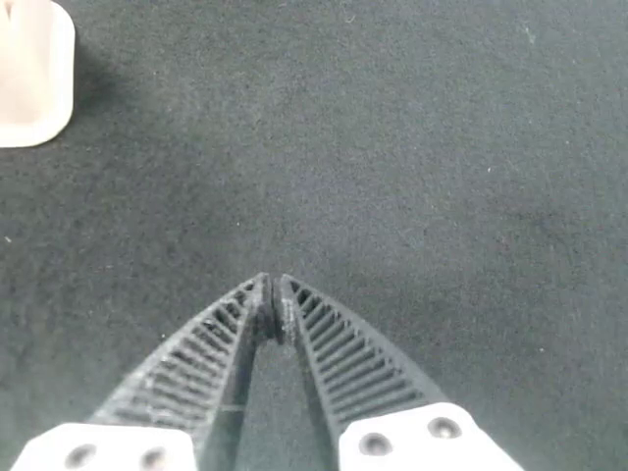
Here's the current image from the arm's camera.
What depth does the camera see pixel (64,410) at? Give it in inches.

5.9 inches

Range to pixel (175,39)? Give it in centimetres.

19.5 centimetres

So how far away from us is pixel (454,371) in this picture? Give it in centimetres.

17.3 centimetres

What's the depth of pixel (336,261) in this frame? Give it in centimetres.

17.8 centimetres

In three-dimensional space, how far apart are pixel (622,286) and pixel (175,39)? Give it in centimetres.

22.2 centimetres

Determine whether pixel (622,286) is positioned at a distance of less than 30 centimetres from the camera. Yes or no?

yes

